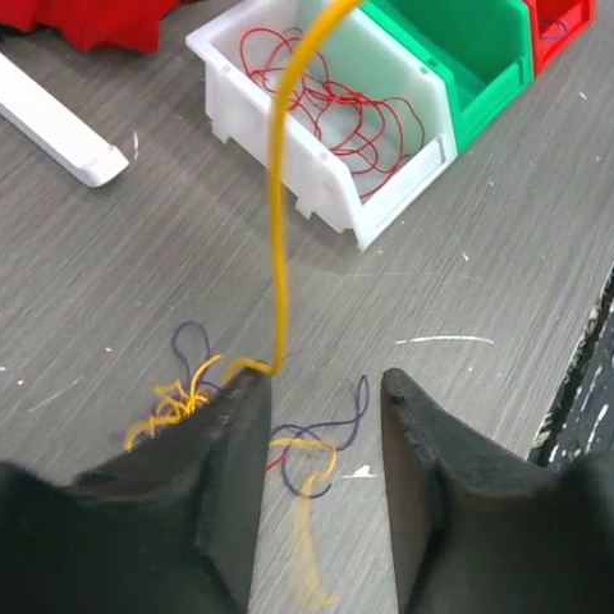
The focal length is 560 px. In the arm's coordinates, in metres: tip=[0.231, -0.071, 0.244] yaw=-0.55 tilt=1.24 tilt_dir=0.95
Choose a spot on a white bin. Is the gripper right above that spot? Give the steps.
White bin: at (352, 192)
Where the gripper would land: (260, 461)
Offset right in the picture ~ 0.048 m
Offset up in the picture ~ 0.168 m
Picture right, in the arm's axes = (cos(yaw), sin(yaw)) = (cos(-0.55), sin(-0.55)) = (0.853, -0.523)
Picture up, in the arm's axes = (-sin(yaw), cos(yaw)) = (0.523, 0.853)
Move = offset right * picture right + offset up * picture up = 0.048 * (0.853, -0.523) + 0.168 * (0.523, 0.853) = (0.129, 0.118) m
New position = tip + move = (0.231, -0.071) + (0.129, 0.118) = (0.360, 0.047) m
Distance to move = sqrt(0.129**2 + 0.118**2) = 0.175 m
Lined up (within 0.02 m)? 0.175 >= 0.02, so no
